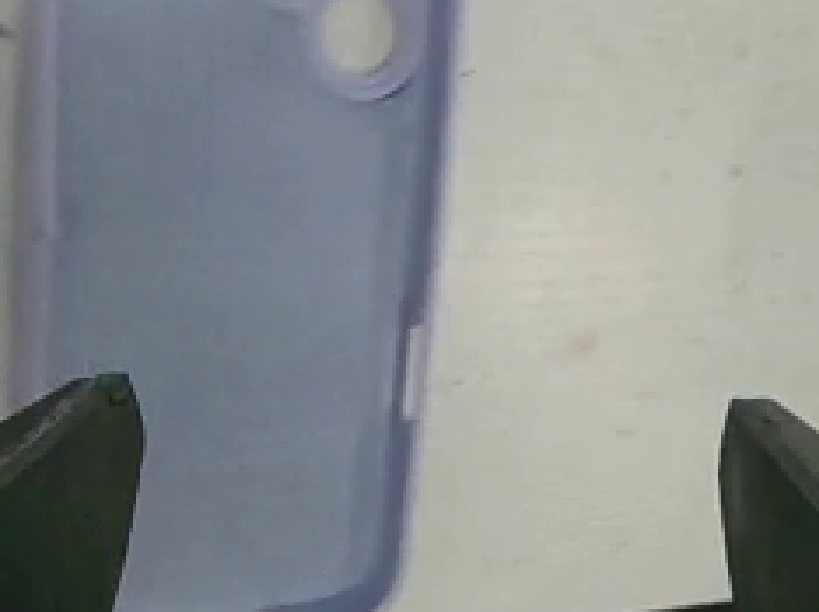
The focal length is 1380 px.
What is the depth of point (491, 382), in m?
0.288
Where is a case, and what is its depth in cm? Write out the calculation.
Position in the image: (239, 253)
Edge pixels: (15, 232), (434, 259)
Apparent size = sqrt((434 - 15)^2 + (259 - 232)^2) = 420 px
Real size ≈ 8.0 cm
Distance = focal length * real size / apparent size = 1380 * 8.0 / 420 = 26.3 cm
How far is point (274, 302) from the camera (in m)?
0.258
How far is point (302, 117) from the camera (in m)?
0.252
